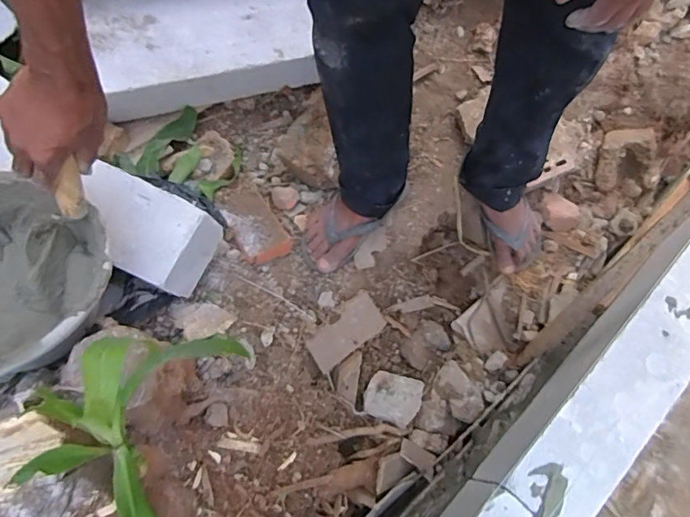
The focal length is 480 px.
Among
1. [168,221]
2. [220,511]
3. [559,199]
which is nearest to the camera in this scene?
[220,511]

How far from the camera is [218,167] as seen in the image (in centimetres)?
85.2

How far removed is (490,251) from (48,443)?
0.73 meters

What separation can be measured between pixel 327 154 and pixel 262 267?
0.23 meters

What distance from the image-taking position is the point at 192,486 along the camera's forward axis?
0.61m

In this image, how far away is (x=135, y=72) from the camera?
2.591 ft

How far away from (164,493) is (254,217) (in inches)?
16.84

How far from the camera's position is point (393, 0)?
1.671 ft

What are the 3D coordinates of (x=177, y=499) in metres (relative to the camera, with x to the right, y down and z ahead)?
(-0.201, 0.294, 0.598)

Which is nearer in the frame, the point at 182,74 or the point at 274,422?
the point at 274,422

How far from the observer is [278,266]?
831 millimetres

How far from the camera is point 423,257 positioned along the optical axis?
0.90 meters

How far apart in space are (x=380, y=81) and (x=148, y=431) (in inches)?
20.52

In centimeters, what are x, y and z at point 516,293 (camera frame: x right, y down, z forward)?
(32.7, 6.6, 88.3)

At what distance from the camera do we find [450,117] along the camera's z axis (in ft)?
3.13

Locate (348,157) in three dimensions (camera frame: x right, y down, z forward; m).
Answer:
(0.007, -0.150, 0.711)

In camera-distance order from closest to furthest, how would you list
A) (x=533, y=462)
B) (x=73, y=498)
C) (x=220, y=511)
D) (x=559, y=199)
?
(x=73, y=498) < (x=533, y=462) < (x=220, y=511) < (x=559, y=199)

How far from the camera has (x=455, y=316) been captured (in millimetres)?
902

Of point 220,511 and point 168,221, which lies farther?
point 168,221

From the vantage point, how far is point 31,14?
0.41 meters

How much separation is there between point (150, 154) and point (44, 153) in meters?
0.34

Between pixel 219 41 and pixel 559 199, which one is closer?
pixel 219 41

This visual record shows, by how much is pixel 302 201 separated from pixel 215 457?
0.44 m
